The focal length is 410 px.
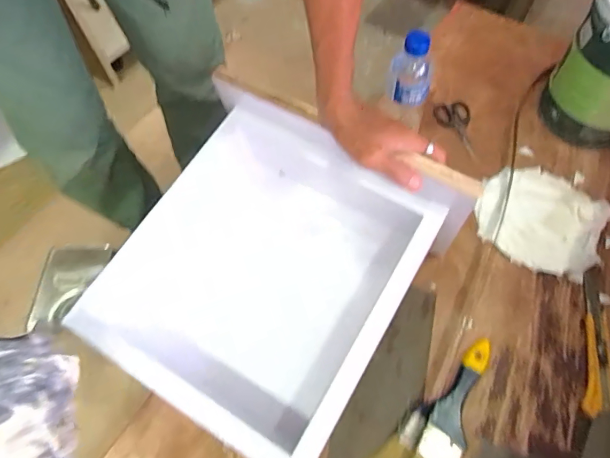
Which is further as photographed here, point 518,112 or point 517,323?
point 518,112

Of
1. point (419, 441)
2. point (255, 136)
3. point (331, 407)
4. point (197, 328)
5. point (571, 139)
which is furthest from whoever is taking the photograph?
point (571, 139)

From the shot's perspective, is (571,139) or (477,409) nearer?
(477,409)

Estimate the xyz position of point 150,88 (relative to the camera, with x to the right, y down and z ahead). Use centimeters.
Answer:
(-47.3, -43.4, 130.6)

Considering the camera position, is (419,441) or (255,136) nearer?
(419,441)

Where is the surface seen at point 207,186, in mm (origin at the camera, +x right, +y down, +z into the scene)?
(-130, -57, 565)

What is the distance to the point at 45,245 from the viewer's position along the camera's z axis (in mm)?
1071

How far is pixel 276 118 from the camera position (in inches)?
23.34

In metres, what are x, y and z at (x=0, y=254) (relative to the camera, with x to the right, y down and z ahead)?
(-0.742, 0.063, 1.064)

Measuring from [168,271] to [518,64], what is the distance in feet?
2.52

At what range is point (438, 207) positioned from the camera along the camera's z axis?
1.484ft

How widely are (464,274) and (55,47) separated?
601 millimetres

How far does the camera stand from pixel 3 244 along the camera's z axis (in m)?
1.08

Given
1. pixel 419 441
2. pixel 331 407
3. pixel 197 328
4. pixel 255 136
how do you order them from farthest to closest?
1. pixel 255 136
2. pixel 197 328
3. pixel 419 441
4. pixel 331 407

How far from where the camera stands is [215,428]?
404 millimetres

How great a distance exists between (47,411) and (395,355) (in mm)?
374

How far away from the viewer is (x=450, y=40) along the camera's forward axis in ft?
2.92

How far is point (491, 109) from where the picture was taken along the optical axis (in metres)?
0.77

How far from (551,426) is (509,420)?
0.05 meters

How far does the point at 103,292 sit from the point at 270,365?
0.685ft

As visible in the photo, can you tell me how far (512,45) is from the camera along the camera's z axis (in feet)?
2.77

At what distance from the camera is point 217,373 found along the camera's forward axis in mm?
490

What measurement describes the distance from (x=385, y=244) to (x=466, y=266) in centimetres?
14.4
